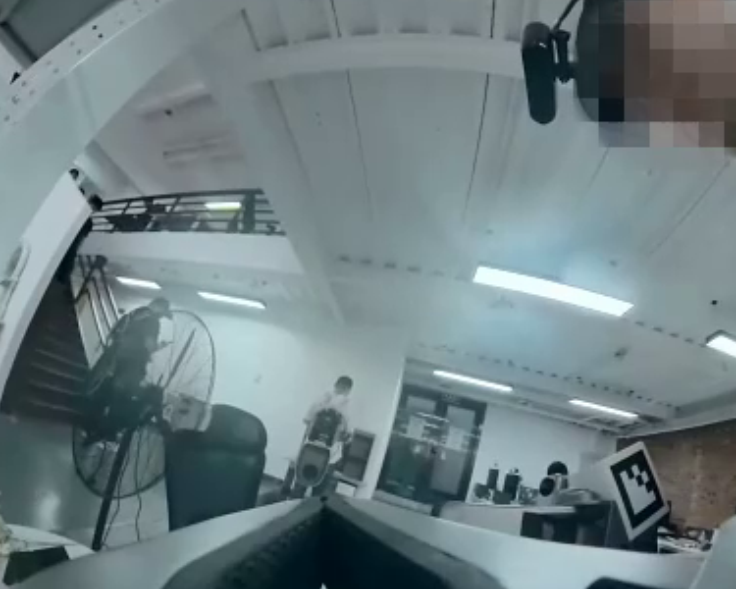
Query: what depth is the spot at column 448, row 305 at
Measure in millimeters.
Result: approximately 3437 mm
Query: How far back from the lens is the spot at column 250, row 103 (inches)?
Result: approximately 60.1 in
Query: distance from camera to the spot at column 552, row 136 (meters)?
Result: approximately 1.528 m
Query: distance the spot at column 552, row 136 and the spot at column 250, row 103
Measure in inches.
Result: approximately 66.4 in
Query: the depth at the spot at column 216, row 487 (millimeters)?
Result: approximately 856 mm
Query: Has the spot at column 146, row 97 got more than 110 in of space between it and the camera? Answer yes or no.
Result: yes
